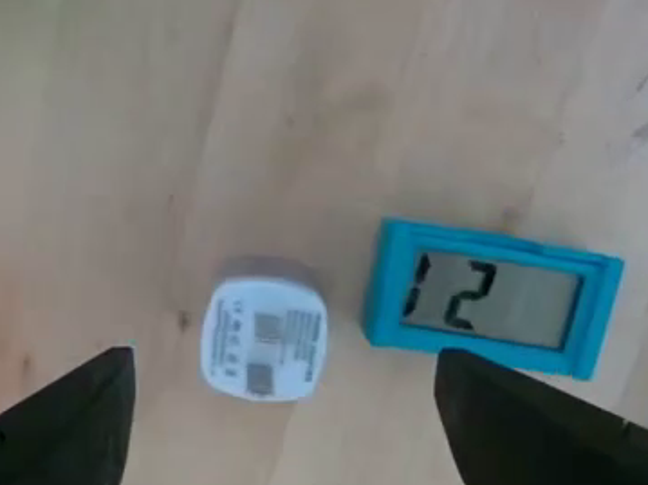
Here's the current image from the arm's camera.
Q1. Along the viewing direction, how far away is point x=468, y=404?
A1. 9.9 centimeters

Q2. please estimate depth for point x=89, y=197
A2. 16.0 centimeters

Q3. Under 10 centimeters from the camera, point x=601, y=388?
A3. no

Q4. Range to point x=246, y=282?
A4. 13.3 centimeters

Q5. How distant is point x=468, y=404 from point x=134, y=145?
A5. 11.1 centimeters

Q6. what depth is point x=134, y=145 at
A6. 15.9 centimeters

